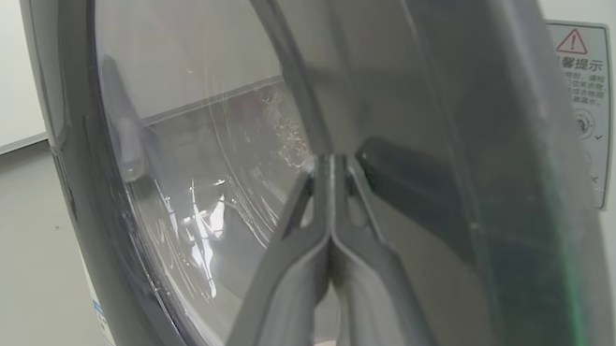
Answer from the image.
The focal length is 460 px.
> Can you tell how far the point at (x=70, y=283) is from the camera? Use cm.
~74.6 cm
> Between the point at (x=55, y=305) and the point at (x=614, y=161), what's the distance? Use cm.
~76.1 cm
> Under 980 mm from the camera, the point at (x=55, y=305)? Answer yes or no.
yes
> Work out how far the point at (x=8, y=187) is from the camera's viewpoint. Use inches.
~36.9 in
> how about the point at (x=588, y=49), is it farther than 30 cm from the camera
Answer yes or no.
no
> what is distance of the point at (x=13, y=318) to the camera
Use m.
~0.682 m
